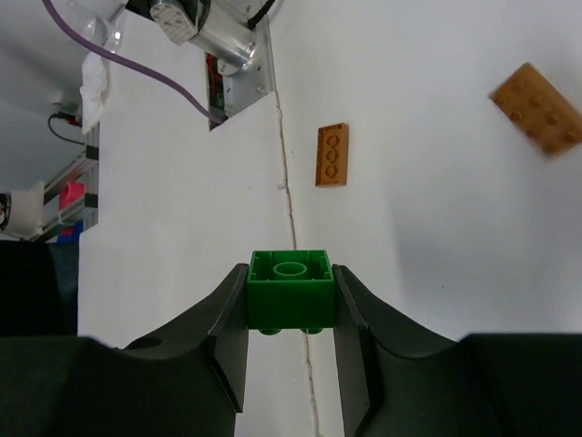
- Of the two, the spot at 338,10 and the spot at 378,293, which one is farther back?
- the spot at 338,10
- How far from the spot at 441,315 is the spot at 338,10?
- 337 millimeters
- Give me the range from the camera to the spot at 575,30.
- 258 millimeters
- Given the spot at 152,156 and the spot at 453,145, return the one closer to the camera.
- the spot at 453,145
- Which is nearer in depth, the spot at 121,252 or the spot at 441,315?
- the spot at 441,315
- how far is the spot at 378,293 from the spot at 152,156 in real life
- 475 millimeters
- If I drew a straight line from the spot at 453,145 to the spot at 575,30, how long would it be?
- 111 millimeters
